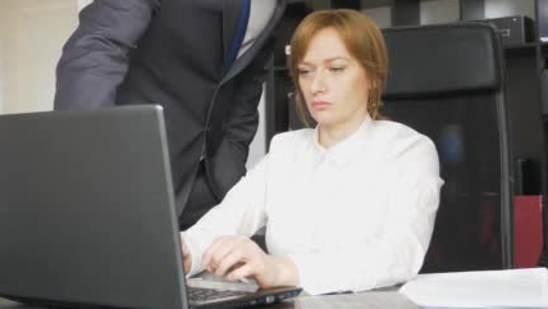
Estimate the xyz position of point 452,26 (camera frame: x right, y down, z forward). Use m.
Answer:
(0.41, -0.29, 1.79)

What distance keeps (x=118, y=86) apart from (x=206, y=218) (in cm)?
30

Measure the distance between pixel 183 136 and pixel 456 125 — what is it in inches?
24.4

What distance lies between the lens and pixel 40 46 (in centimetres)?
557

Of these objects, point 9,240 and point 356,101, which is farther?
point 356,101

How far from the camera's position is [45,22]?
18.1ft

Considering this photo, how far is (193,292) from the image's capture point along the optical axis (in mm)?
915

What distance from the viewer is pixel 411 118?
185 centimetres

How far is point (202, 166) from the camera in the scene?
5.86ft

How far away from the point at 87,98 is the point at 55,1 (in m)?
4.21

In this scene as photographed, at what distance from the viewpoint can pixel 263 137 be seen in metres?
4.76

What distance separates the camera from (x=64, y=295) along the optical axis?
89 cm

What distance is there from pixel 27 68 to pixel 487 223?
4502 mm

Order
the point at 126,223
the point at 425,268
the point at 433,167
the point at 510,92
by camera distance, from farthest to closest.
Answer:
the point at 510,92 → the point at 425,268 → the point at 433,167 → the point at 126,223

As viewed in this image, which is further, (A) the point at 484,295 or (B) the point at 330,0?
(B) the point at 330,0

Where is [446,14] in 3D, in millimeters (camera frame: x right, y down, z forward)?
(962, -779, 4380)

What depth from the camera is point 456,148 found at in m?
1.79

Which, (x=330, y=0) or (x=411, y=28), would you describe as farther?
(x=330, y=0)

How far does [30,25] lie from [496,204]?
460 centimetres

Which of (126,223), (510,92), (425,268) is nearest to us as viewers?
(126,223)

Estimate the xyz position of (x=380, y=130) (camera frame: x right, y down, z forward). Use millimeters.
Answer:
(207, -47, 1527)

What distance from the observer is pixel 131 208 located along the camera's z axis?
0.80 m

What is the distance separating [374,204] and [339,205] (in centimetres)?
7
